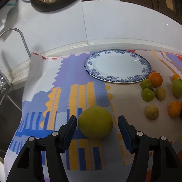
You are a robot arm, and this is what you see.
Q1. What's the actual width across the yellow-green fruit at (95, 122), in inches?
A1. 1.8 in

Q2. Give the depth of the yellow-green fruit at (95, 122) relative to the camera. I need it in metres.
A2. 0.101 m

